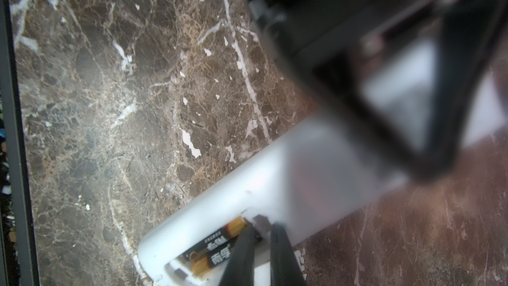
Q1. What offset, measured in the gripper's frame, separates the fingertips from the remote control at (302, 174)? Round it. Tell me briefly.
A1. Travel 2 centimetres right, 3 centimetres up and 1 centimetre forward.

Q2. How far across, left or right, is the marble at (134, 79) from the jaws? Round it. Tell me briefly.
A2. Roughly 12 centimetres left.

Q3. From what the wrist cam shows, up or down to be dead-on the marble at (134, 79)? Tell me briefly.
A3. Up, in the image.

